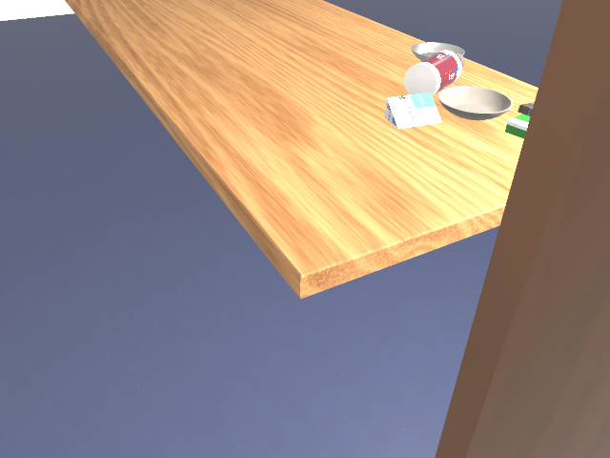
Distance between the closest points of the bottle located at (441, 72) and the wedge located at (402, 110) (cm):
3.4 cm
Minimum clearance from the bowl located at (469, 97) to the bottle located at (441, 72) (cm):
0.8 cm
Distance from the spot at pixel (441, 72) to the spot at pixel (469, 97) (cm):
5.8 cm
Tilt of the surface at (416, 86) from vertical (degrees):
0°
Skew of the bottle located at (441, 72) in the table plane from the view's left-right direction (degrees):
52°
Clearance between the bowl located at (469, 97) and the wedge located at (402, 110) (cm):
0.8 cm
